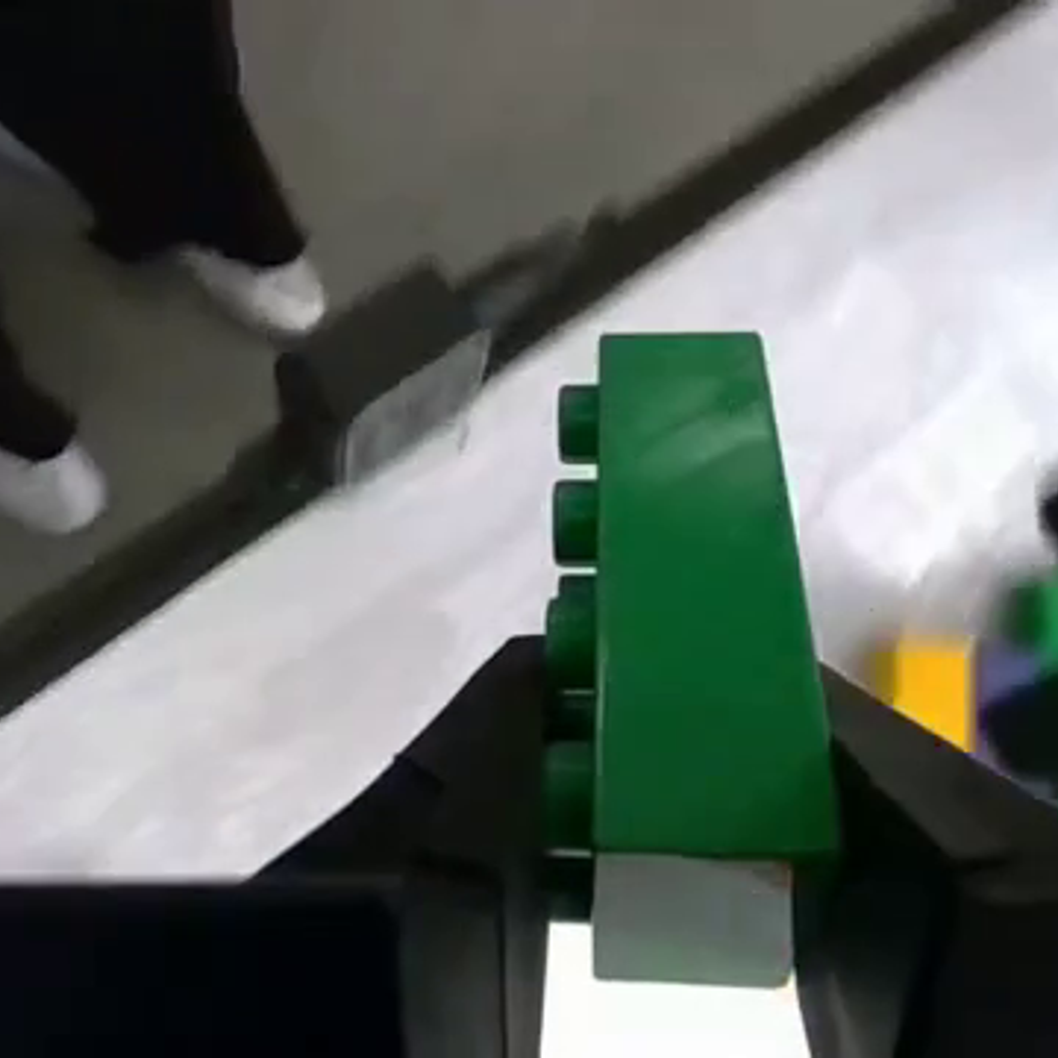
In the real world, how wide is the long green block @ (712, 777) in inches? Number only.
0.8

